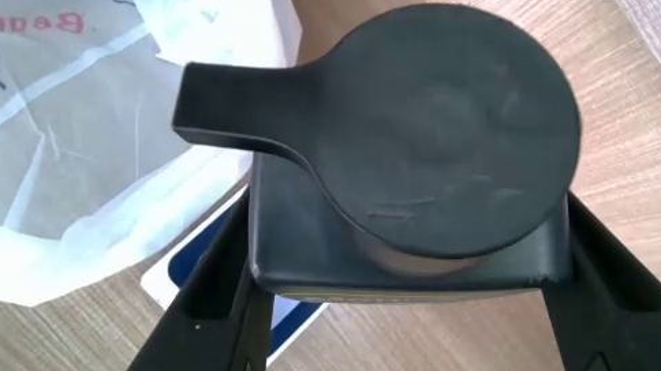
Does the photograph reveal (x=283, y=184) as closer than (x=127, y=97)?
Yes

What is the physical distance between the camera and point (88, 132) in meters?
0.324

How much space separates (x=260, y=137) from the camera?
0.067 m

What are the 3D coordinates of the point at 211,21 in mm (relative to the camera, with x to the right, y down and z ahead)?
(-92, -127, 357)

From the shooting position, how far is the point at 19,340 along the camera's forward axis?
0.288m

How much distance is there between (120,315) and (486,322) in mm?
300

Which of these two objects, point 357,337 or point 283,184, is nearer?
point 283,184

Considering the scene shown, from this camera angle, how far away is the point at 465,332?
38.6 cm

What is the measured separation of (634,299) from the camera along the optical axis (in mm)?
79

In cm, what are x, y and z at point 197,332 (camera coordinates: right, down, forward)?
(-2.3, 2.6, 7.8)

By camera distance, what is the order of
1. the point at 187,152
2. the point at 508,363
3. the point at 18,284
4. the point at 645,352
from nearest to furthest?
the point at 645,352 → the point at 18,284 → the point at 187,152 → the point at 508,363

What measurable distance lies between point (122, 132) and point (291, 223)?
0.290 metres

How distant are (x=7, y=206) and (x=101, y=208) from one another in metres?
0.057

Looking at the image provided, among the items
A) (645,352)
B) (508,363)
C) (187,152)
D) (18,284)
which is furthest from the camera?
(508,363)

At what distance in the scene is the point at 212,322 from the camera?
8.0cm

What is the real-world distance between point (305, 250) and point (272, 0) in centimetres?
27.9

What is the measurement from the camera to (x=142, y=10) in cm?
35.4

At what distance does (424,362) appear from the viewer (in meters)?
0.367

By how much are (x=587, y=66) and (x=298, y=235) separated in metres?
0.369

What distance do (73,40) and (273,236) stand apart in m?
0.328

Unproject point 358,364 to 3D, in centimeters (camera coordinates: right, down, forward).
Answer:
(2.3, 14.3, 34.9)

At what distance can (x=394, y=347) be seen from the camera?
362 mm
